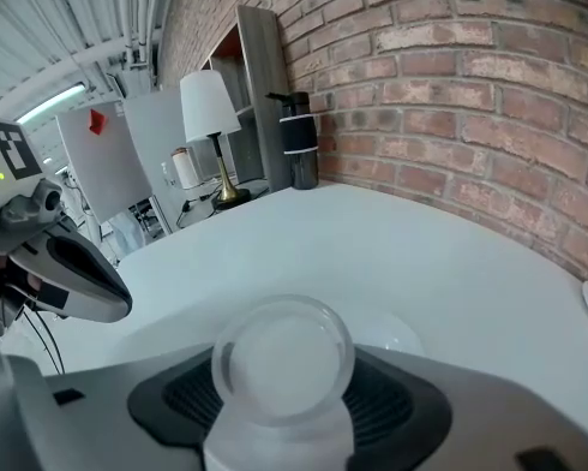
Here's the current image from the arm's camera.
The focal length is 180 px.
The distance between the lens and the cup seen at (283, 368) is 6 centimeters.
The distance between the lens and the surface at (167, 339) is 15 centimeters.
The distance between the lens and the surface at (137, 309) is 18 centimeters.
The distance between the lens and the surface at (394, 232) is 28 centimeters.
The distance between the lens and the dish seen at (397, 335) is 13 centimeters.
The distance between the lens and the surface at (426, 148) is 31 centimeters.
Taking depth into account, the dish seen at (397, 335) and the surface at (370, 334) are 2 centimeters apart.
